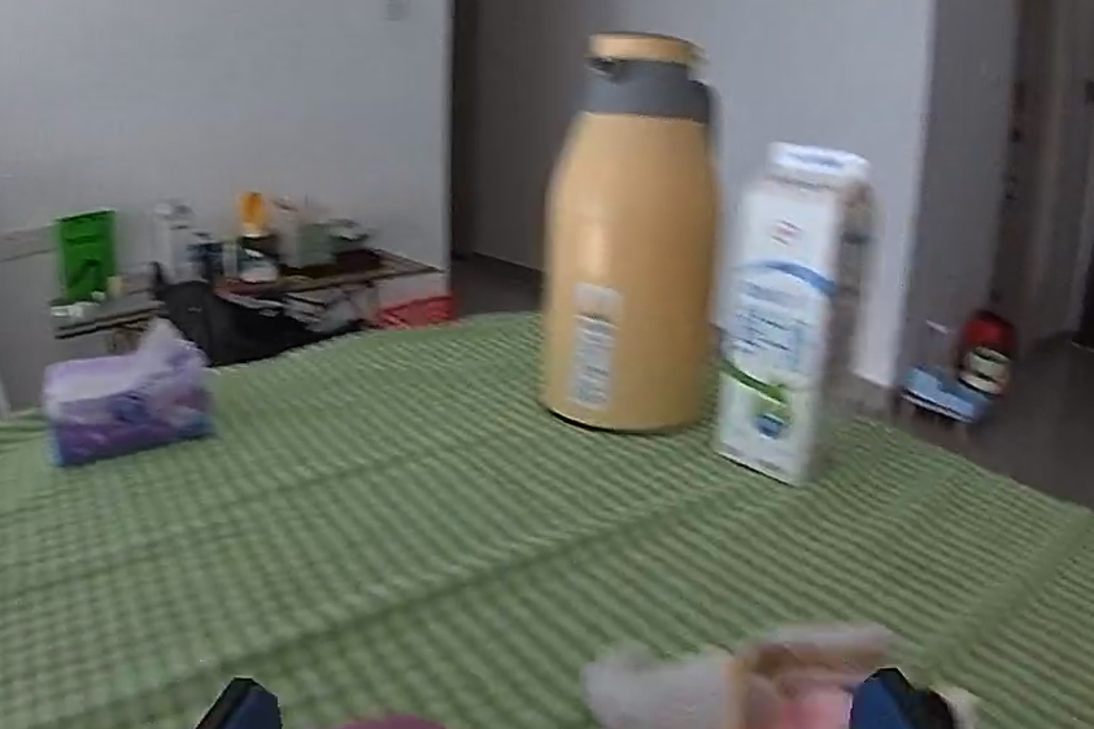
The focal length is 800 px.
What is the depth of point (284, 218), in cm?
228.5
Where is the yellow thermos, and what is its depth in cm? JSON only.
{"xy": [633, 241], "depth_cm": 58.3}
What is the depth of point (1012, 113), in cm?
297.4
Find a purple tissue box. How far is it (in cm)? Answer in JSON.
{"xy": [126, 393], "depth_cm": 54.8}
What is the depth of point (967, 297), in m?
3.04
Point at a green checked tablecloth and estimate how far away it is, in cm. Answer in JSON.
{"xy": [312, 562], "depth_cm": 44.6}
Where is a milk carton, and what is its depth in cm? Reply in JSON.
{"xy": [785, 311], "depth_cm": 52.6}
